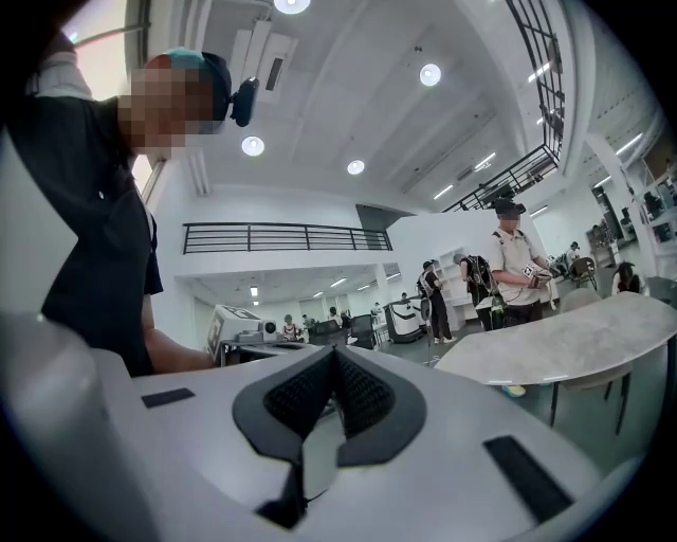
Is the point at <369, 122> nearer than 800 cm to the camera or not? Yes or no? Yes.
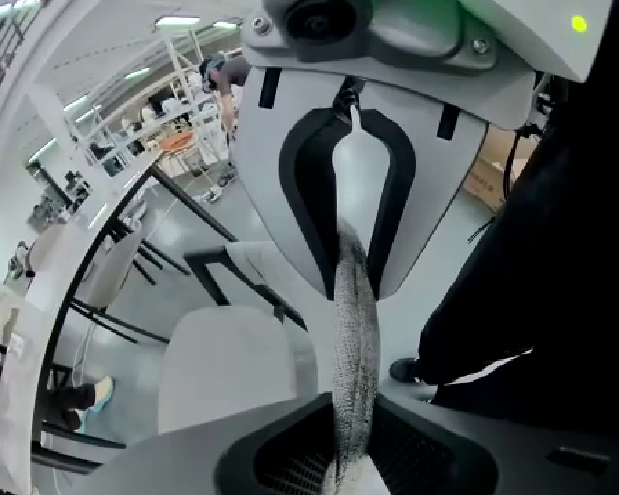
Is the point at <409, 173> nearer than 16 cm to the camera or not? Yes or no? Yes.
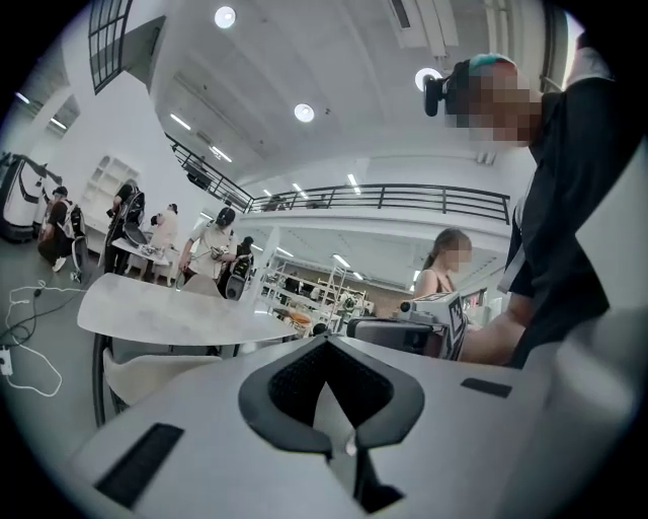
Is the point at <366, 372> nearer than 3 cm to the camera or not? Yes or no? No.
